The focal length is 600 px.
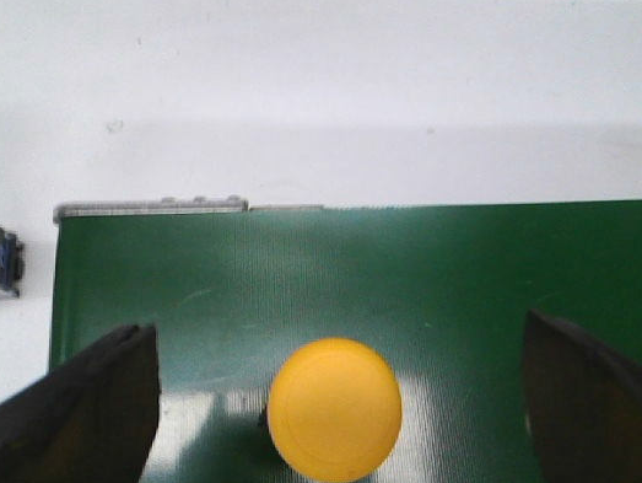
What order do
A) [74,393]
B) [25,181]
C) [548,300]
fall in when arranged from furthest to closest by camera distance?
[25,181], [548,300], [74,393]

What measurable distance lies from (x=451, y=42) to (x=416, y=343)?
21.4 cm

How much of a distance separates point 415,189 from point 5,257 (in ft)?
0.698

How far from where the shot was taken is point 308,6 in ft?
1.225

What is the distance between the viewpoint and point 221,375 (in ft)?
0.779

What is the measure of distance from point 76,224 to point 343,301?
4.46 inches

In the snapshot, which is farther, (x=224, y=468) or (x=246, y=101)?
(x=246, y=101)

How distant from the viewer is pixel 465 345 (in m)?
0.248

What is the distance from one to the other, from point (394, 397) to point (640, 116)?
0.978 feet

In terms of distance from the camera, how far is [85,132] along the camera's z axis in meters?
0.336

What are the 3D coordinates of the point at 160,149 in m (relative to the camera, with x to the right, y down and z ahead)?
(-0.089, -0.051, 0.336)

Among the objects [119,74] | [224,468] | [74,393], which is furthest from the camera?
[119,74]

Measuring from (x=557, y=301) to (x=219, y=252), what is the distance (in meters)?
0.145

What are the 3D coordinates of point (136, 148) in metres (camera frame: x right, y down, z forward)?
(-0.101, -0.052, 0.335)

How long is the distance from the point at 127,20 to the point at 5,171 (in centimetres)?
11.2

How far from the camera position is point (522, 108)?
1.193 feet

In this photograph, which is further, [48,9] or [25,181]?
[48,9]

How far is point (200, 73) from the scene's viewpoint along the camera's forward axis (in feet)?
1.159

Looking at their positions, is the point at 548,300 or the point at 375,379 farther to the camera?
the point at 548,300

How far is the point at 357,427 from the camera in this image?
15.5 centimetres

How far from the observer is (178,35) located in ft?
1.180

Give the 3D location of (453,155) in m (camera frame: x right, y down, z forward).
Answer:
(0.078, -0.051, 0.351)

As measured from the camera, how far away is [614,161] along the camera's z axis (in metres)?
0.356
